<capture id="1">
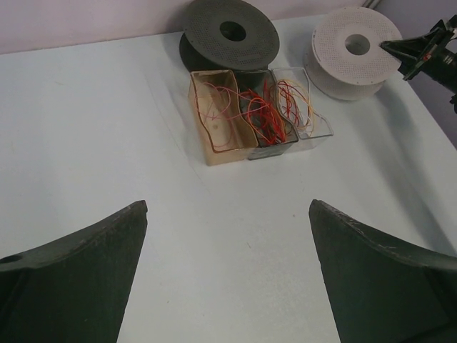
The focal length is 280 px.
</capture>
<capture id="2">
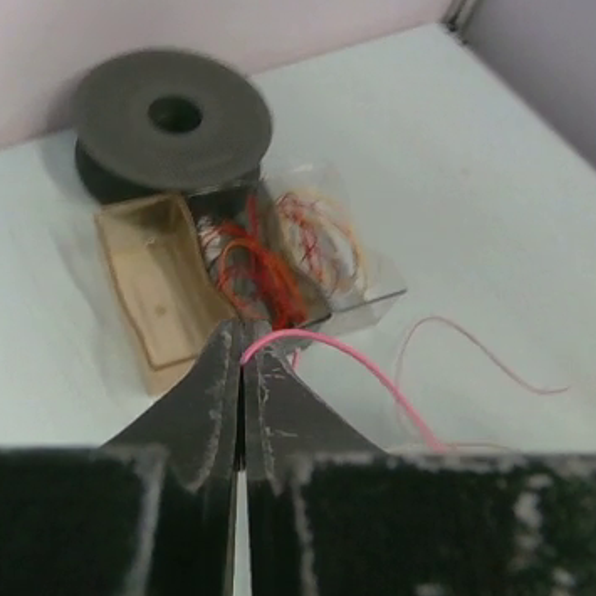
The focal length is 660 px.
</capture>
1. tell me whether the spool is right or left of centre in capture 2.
Left
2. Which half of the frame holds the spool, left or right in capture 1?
Right
